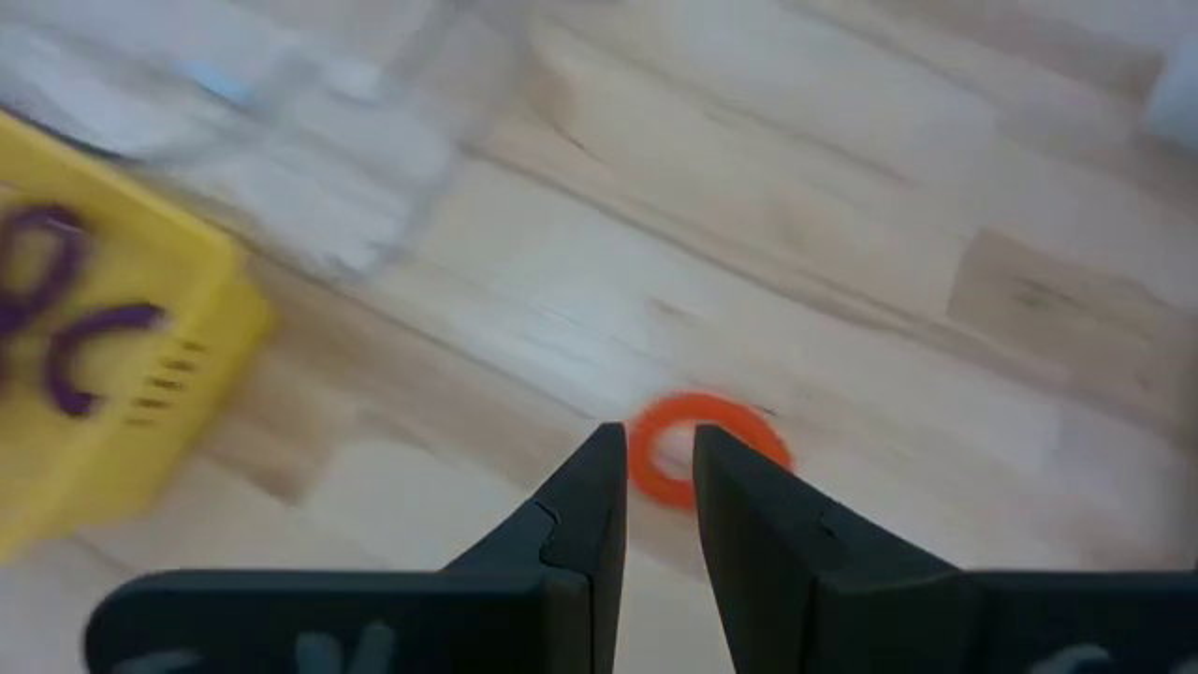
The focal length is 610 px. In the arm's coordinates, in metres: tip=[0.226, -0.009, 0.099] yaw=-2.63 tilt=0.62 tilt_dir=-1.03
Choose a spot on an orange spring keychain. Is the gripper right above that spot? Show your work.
Orange spring keychain: pixel (684, 409)
Spot straight below the gripper: (638, 474)
Gap right in the image ≈ 0.017 m
Gap up in the image ≈ 0.024 m
Image right, in the arm's axes = (cos(yaw), sin(yaw)) = (cos(-2.63), sin(-2.63)) = (-0.872, -0.490)
Image up, in the arm's axes = (-sin(yaw), cos(yaw)) = (0.490, -0.872)
Move = gap right × image right + gap up × image up = 0.017 × (-0.872, -0.490) + 0.024 × (0.490, -0.872) = (-0.003, -0.029) m
New position = tip + move = (0.226, -0.009) + (-0.003, -0.029) = (0.223, -0.038) m
Length of the move = √((-0.003)² + (-0.029)²) = 0.029 m
Lined up (within 0.02 m)? 0.029 ≥ 0.02, so no
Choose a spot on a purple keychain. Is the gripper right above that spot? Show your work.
Purple keychain: pixel (51, 218)
Spot straight below the gripper: (638, 474)
Gap right in the image ≈ -0.241 m
Gap up in the image ≈ 0.101 m
Image right, in the arm's axes = (cos(yaw), sin(yaw)) = (cos(-2.63), sin(-2.63)) = (-0.872, -0.490)
Image up, in the arm's axes = (-sin(yaw), cos(yaw)) = (0.490, -0.872)
Move = gap right × image right + gap up × image up = -0.241 × (-0.872, -0.490) + 0.101 × (0.490, -0.872) = (0.260, 0.030) m
New position = tip + move = (0.226, -0.009) + (0.260, 0.030) = (0.486, 0.021) m
Length of the move = √(0.260² + 0.030²) = 0.262 m
Lined up (within 0.02 m)? 0.262 ≥ 0.02, so no
